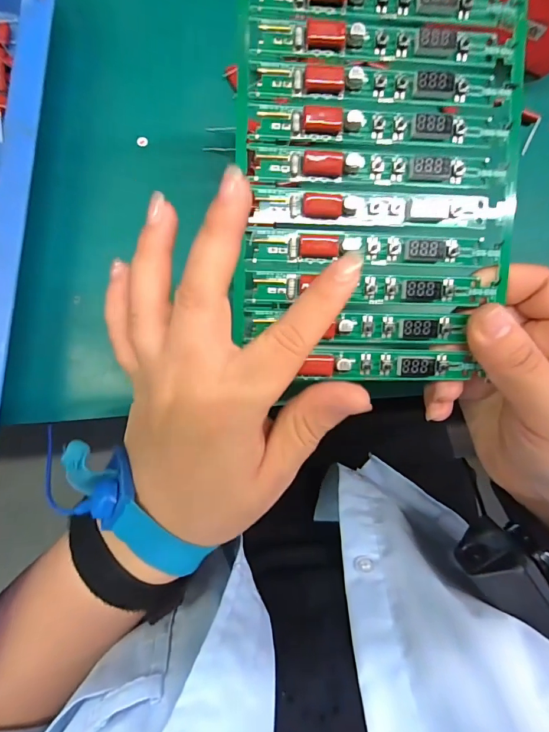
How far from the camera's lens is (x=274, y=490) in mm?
163

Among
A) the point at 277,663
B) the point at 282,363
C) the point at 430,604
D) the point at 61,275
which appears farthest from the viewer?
the point at 61,275

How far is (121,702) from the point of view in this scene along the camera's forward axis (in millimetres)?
158

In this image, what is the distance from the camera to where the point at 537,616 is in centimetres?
19.4

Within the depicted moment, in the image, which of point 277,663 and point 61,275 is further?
point 61,275

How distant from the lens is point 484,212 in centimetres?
16.8

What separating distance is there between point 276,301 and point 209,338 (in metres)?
0.038

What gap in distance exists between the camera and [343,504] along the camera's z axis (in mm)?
271

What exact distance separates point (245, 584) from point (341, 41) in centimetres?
25.2

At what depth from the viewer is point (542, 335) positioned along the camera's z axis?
0.175 meters

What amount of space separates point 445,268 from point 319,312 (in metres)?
0.065

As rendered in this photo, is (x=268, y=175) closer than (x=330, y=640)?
Yes

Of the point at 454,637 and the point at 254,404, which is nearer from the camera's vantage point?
the point at 254,404

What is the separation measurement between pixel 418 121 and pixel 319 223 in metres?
0.058

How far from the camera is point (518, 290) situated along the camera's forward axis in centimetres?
17.7

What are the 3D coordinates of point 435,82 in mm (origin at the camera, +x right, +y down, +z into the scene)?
(66, -116, 157)

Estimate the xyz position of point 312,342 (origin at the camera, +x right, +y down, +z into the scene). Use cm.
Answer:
(1.5, -0.9, 15.0)

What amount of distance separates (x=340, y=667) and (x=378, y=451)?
0.212 m

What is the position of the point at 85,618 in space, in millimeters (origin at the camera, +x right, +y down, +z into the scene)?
(-98, 130, 200)

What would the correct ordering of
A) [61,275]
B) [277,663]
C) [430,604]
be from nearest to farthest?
1. [277,663]
2. [430,604]
3. [61,275]

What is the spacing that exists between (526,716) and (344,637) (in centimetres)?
7.6

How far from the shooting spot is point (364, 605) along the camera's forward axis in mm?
208

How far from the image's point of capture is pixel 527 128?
0.863 feet
